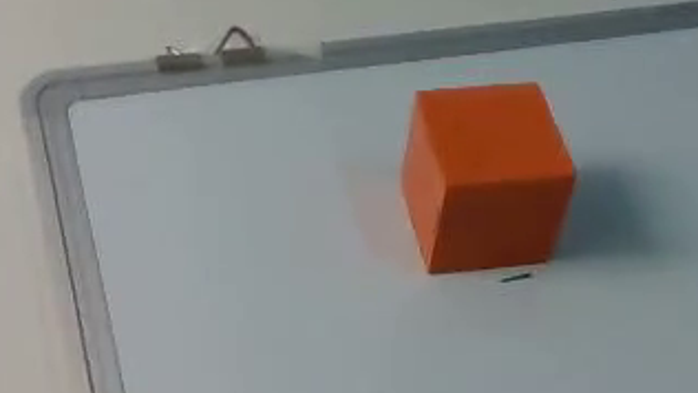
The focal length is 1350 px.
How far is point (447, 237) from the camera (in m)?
0.49
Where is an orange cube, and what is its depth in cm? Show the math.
Location: (487, 171)
Edge pixels: (480, 88), (496, 266)
Size in the image = √((496 - 480)² + (266 - 88)²) = 179 px
Real size ≈ 6.7 cm
Depth = focal length · real size / size in the image = 1350 · 6.7 / 179 = 50.5 cm
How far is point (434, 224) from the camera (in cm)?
48.9
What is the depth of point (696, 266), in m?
0.53
